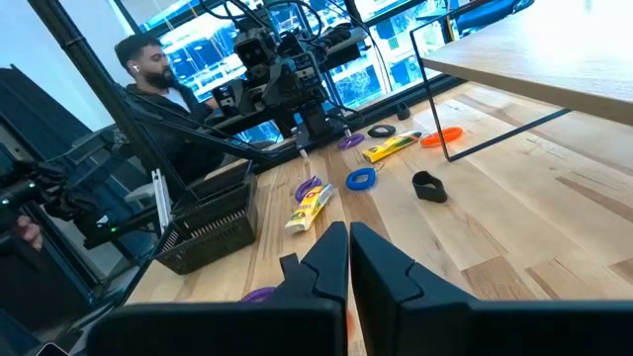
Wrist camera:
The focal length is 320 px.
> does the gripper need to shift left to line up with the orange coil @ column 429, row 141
No
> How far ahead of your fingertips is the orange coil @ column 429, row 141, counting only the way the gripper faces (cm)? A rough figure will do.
About 40 centimetres
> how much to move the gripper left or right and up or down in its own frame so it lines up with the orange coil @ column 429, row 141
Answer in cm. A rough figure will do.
Right: 16 centimetres; down: 7 centimetres
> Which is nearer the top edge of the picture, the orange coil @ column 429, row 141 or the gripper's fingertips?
The orange coil @ column 429, row 141
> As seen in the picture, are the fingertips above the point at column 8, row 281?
Yes
